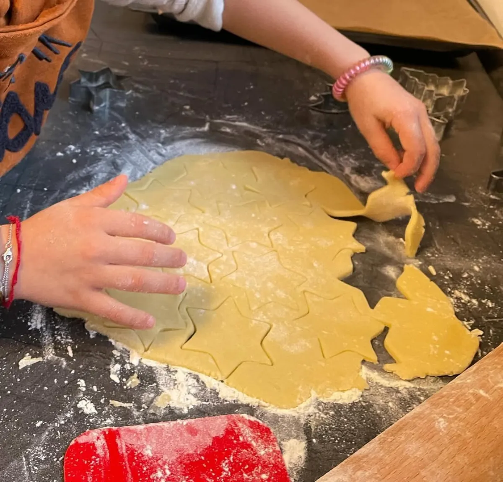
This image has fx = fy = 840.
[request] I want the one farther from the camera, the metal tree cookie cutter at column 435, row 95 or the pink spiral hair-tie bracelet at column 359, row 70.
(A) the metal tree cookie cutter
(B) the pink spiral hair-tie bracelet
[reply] A
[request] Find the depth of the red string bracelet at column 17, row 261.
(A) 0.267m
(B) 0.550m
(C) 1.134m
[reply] B
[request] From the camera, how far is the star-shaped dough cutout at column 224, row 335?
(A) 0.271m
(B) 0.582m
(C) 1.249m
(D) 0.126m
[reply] B
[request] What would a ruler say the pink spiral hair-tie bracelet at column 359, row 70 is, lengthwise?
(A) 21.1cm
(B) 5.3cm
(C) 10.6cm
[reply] B
